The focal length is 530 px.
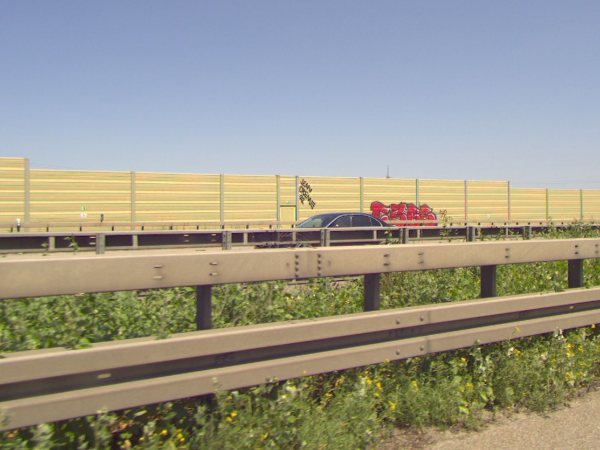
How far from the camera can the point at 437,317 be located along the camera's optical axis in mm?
3784

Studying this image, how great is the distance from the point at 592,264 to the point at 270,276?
4985mm

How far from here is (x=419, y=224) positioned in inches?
300

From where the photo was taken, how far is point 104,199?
86.3ft

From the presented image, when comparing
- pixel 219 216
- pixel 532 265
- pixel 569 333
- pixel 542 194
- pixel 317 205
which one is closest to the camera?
pixel 569 333

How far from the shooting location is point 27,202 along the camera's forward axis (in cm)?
2436

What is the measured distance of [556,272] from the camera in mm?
6529

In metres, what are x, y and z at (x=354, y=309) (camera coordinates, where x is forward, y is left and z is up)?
(3.91, -0.39, -0.58)

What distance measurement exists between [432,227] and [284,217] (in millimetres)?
20044

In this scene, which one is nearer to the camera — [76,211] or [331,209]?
[76,211]

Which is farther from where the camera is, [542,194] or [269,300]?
[542,194]

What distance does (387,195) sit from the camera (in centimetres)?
3643

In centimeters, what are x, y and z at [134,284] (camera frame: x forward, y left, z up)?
(285, 90, -31)

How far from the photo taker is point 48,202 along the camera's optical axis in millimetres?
24839

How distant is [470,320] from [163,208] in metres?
25.3

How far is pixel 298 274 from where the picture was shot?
342cm

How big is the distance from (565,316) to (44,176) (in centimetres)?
2488

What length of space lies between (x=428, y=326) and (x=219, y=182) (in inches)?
1041

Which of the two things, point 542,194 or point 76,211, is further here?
point 542,194

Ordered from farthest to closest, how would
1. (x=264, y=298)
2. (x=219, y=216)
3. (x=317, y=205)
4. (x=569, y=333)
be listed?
(x=317, y=205), (x=219, y=216), (x=569, y=333), (x=264, y=298)

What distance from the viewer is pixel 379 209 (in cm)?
3614

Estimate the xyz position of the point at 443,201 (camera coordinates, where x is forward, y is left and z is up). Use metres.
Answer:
(39.44, -10.51, 1.66)

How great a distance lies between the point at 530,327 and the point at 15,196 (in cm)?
2482
